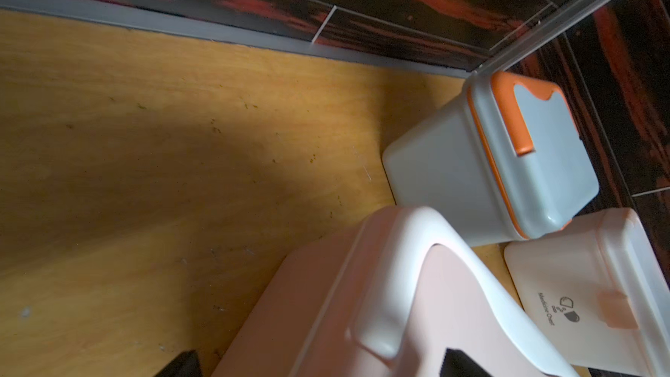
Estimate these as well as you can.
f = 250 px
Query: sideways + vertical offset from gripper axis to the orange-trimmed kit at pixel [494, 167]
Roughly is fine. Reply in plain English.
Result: In the plane at right angles to the fingers, the tool must move to align with the orange-trimmed kit at pixel [494, 167] by 170mm to the right and 21mm up.
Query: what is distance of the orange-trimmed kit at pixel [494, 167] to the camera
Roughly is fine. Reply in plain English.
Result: The orange-trimmed kit at pixel [494, 167] appears at a camera distance of 242mm.
